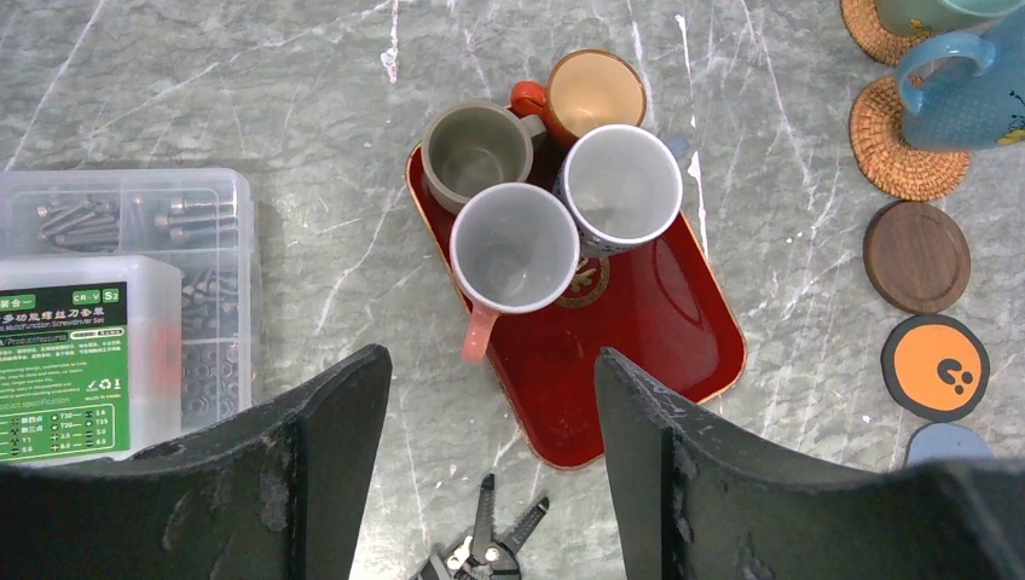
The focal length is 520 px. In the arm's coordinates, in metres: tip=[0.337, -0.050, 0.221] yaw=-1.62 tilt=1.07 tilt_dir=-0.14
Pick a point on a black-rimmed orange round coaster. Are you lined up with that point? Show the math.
Black-rimmed orange round coaster: at (933, 353)
Going straight down, the gripper lands at: (455, 372)
Offset right in the image ≈ 0.369 m
Offset up in the image ≈ 0.017 m
Image right, in the arm's axes = (cos(yaw), sin(yaw)) = (cos(-1.62), sin(-1.62)) = (-0.049, -0.999)
Image up, in the arm's axes = (-sin(yaw), cos(yaw)) = (0.999, -0.049)
Move = offset right × image right + offset up × image up = 0.369 × (-0.049, -0.999) + 0.017 × (0.999, -0.049) = (-0.001, -0.369) m
Goal = tip + move = (0.337, -0.050) + (-0.001, -0.369) = (0.336, -0.419) m
Length of the move = √((-0.001)² + (-0.369)²) = 0.369 m
Lined up (within 0.02 m)? 0.369 ≥ 0.02, so no
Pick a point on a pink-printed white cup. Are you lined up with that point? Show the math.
Pink-printed white cup: at (514, 242)
Going straight down, the gripper lands at: (455, 372)
Offset right in the image ≈ 0.034 m
Offset up in the image ≈ 0.082 m
Image right, in the arm's axes = (cos(yaw), sin(yaw)) = (cos(-1.62), sin(-1.62)) = (-0.049, -0.999)
Image up, in the arm's axes = (-sin(yaw), cos(yaw)) = (0.999, -0.049)
Move = offset right × image right + offset up × image up = 0.034 × (-0.049, -0.999) + 0.082 × (0.999, -0.049) = (0.080, -0.038) m
Goal = tip + move = (0.337, -0.050) + (0.080, -0.038) = (0.417, -0.088) m
Length of the move = √(0.080² + (-0.038)²) = 0.089 m
Lined up (within 0.02 m)? 0.089 ≥ 0.02, so no
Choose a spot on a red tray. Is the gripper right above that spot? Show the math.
Red tray: at (642, 302)
Going straight down, the gripper lands at: (455, 372)
Offset right in the image ≈ 0.132 m
Offset up in the image ≈ 0.051 m
Image right, in the arm's axes = (cos(yaw), sin(yaw)) = (cos(-1.62), sin(-1.62)) = (-0.049, -0.999)
Image up, in the arm's axes = (-sin(yaw), cos(yaw)) = (0.999, -0.049)
Move = offset right × image right + offset up × image up = 0.132 × (-0.049, -0.999) + 0.051 × (0.999, -0.049) = (0.044, -0.134) m
Goal = tip + move = (0.337, -0.050) + (0.044, -0.134) = (0.381, -0.184) m
Length of the move = √(0.044² + (-0.134)²) = 0.141 m
Lined up (within 0.02 m)? 0.141 ≥ 0.02, so no
